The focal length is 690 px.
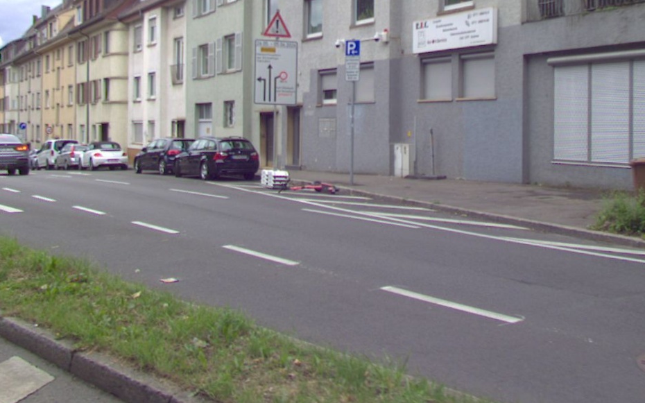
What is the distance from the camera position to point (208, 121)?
33759 millimetres

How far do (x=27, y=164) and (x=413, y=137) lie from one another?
15789mm

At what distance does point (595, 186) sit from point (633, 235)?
608 cm

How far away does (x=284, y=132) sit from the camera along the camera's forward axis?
26.8 meters

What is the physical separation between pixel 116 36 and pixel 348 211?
34113mm

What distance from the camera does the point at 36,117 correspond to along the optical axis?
6445cm

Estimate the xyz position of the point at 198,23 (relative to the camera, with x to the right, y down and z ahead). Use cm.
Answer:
(-612, -858, 3370)

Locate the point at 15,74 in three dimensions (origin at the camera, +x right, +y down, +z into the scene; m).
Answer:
(-33.35, -13.46, 75.28)

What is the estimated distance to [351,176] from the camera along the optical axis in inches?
876

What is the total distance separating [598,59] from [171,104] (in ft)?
87.6

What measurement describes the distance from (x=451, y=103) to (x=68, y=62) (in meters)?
43.2

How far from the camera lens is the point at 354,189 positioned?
18258mm

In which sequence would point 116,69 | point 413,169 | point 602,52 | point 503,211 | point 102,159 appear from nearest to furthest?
point 503,211 < point 602,52 < point 413,169 < point 102,159 < point 116,69

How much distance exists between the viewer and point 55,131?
57405mm

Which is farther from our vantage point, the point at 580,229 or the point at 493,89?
the point at 493,89

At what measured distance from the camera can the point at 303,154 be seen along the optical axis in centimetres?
2557

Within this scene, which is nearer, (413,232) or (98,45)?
(413,232)

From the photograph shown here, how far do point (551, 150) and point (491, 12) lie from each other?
373 centimetres

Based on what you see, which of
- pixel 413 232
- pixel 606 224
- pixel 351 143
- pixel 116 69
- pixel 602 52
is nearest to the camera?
pixel 606 224

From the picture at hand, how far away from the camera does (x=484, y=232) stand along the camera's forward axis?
11.0 m

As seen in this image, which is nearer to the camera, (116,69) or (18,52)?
(116,69)

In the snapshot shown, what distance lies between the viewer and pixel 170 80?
37112 mm

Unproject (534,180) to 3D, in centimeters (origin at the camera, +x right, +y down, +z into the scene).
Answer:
(514, -49, 1671)
